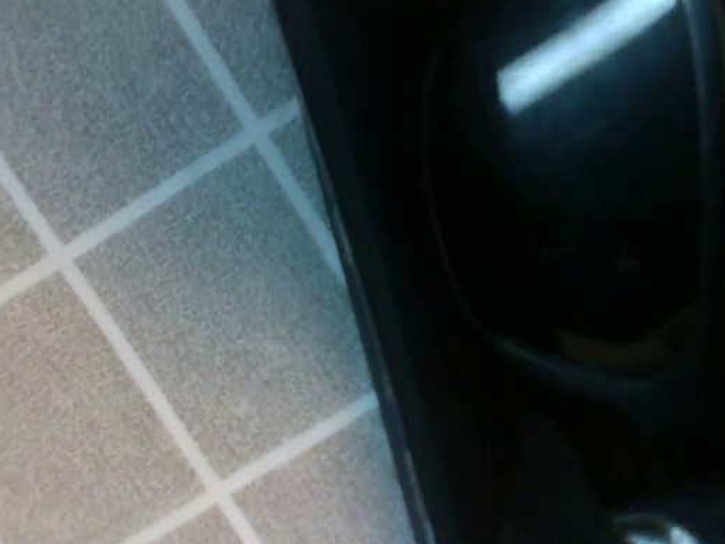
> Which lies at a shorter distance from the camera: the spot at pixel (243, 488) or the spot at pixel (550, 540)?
spot at pixel (550, 540)
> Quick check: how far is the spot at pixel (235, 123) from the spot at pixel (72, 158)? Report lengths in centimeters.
2.7
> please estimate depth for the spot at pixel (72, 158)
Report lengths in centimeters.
13.8
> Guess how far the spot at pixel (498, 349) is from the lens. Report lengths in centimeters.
12.6
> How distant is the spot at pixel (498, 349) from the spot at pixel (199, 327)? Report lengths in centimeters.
5.0
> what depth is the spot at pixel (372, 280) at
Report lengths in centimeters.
12.9
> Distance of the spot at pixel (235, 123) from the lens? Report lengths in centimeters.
13.6
